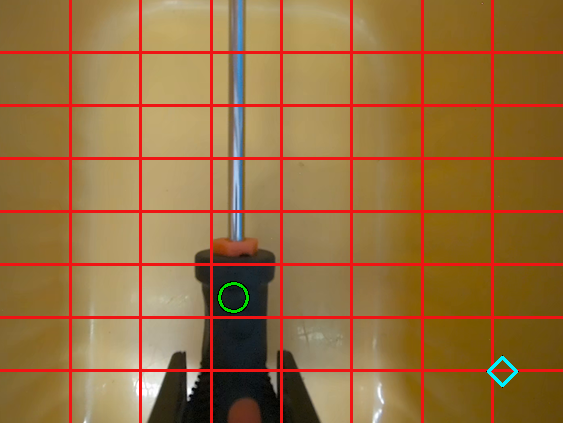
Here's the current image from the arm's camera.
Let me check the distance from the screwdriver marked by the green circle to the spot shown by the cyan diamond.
That's roughly 7.7 cm.
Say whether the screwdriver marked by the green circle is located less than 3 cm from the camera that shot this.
no
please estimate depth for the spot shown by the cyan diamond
Estimated at 8.5 cm.
